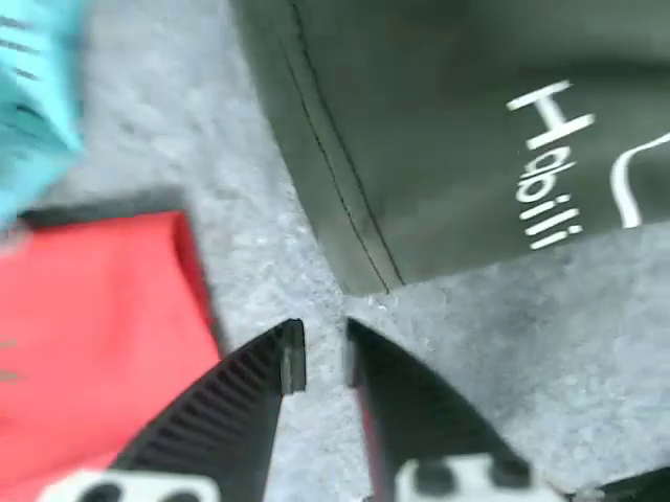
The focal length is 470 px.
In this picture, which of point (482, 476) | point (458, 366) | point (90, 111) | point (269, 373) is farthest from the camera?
point (458, 366)

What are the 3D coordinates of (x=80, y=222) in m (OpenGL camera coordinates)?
(-0.086, 0.009, -0.168)

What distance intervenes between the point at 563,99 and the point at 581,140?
0.61 inches

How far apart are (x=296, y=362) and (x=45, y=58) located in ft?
0.361

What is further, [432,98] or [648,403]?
[648,403]

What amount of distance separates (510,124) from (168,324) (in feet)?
0.461

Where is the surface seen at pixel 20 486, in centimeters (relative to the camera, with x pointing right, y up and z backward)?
(-13.1, -10.3, -20.4)

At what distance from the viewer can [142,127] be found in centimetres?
15.7

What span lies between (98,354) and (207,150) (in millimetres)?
89

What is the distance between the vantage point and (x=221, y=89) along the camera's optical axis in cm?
15.3

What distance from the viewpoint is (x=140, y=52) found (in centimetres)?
14.9

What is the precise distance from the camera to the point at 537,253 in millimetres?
178

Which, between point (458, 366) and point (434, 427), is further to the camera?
point (458, 366)

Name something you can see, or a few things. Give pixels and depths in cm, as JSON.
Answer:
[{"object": "red garment", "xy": [95, 335], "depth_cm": 17.7}]

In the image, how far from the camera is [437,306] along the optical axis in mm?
191

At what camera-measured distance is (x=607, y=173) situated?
0.166 m

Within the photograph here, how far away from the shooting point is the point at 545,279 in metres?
0.184

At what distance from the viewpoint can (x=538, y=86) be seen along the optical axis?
15.6 cm
